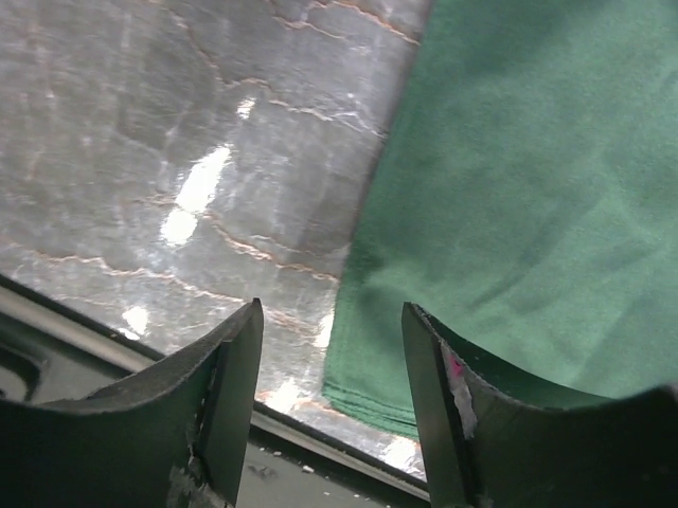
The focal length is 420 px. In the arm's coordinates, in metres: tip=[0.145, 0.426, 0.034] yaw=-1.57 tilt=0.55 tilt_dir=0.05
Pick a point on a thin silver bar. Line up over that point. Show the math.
Thin silver bar: pixel (15, 306)
Spot straight below the gripper: (333, 288)
Offset right in the image ~ -0.137 m
Offset up in the image ~ -0.009 m
Image right, in the arm's axes = (cos(yaw), sin(yaw)) = (cos(-1.57), sin(-1.57)) = (0.001, -1.000)
Image up, in the arm's axes = (-sin(yaw), cos(yaw)) = (1.000, 0.001)
Move = offset right * image right + offset up * image up = -0.137 * (0.001, -1.000) + (-0.009) * (1.000, 0.001) = (-0.009, 0.137) m
New position = tip + move = (0.145, 0.426) + (-0.009, 0.137) = (0.136, 0.563) m
Length of the move = sqrt((-0.009)**2 + 0.137**2) = 0.137 m
Lined up before moving (within 0.02 m)? 0.137 >= 0.02, so no
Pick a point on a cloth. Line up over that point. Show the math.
Cloth: pixel (519, 217)
Spot straight below the gripper: (333, 288)
Offset right in the image ~ 0.072 m
Offset up in the image ~ 0.031 m
Image right, in the arm's axes = (cos(yaw), sin(yaw)) = (cos(-1.57), sin(-1.57)) = (0.001, -1.000)
Image up, in the arm's axes = (-sin(yaw), cos(yaw)) = (1.000, 0.001)
Move = offset right * image right + offset up * image up = 0.072 * (0.001, -1.000) + 0.031 * (1.000, 0.001) = (0.031, -0.072) m
New position = tip + move = (0.145, 0.426) + (0.031, -0.072) = (0.176, 0.354) m
Length of the move = sqrt(0.031**2 + (-0.072)**2) = 0.078 m
Lined up before moving (within 0.02 m)? 0.078 >= 0.02, so no
